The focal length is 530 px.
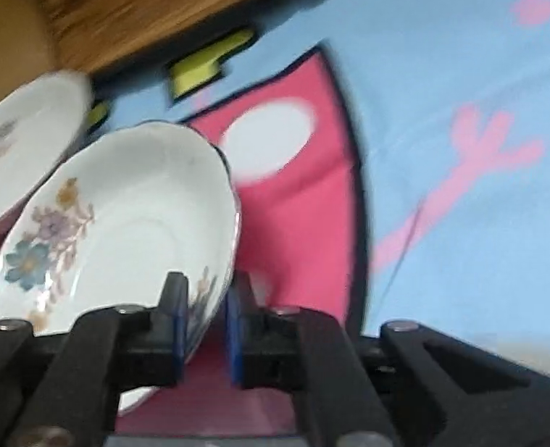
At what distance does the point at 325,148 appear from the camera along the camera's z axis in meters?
0.19

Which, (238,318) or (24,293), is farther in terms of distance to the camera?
(24,293)

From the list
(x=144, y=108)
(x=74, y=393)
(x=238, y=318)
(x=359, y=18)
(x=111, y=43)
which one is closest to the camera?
(x=74, y=393)

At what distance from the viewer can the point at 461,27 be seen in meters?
0.20

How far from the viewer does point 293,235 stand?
179 mm

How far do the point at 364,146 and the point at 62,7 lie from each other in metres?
0.24

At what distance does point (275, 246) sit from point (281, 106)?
0.07m

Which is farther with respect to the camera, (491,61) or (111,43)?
(111,43)

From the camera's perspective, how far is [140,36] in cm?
26.6

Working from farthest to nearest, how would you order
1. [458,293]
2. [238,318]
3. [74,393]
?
1. [458,293]
2. [238,318]
3. [74,393]

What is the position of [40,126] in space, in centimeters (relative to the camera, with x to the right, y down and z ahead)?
(-12.9, -5.2, 27.6)

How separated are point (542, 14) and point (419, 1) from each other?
0.06 metres

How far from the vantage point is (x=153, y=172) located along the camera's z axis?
0.18m

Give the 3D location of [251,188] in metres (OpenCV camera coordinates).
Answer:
(-0.008, -0.013, 0.198)

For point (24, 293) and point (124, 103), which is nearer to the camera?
point (24, 293)

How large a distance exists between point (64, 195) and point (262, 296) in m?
0.08

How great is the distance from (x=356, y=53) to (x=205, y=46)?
9.1 cm

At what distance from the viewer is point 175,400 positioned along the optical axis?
0.16m

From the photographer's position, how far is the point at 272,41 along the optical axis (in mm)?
245

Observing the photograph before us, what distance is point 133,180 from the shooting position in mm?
183

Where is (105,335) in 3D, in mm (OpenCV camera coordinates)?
(-28, 19, 87)

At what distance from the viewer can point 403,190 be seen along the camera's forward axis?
17.2 centimetres

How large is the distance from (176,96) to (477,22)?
0.14 meters
